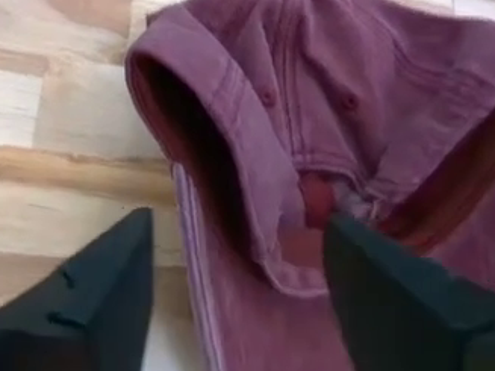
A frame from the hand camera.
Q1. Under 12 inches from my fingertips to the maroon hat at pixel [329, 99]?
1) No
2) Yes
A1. 2) Yes

